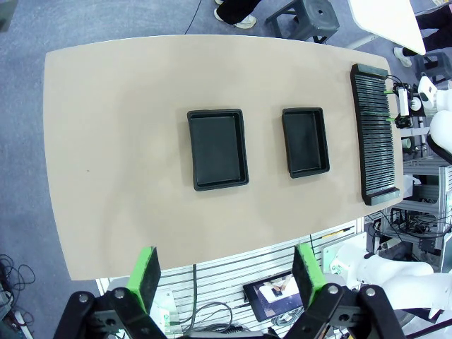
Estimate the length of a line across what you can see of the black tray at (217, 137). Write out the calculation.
True size ≈ 18.9 cm
Opposite edges: (214, 110), (221, 187)
Size in the image = √((221 − 214)² + (187 − 110)²) = 77 px
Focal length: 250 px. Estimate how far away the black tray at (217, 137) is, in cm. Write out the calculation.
Distance from the camera = focal length × true size / size in the image = 250 × 18.9 / 77 = 61.4 cm
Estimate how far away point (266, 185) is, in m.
0.68
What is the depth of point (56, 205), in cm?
52.1
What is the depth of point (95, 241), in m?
0.55
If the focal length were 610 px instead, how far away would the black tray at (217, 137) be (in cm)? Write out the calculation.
Distance from the camera = focal length × true size / size in the image = 610 × 18.9 / 77 = 149.7 cm
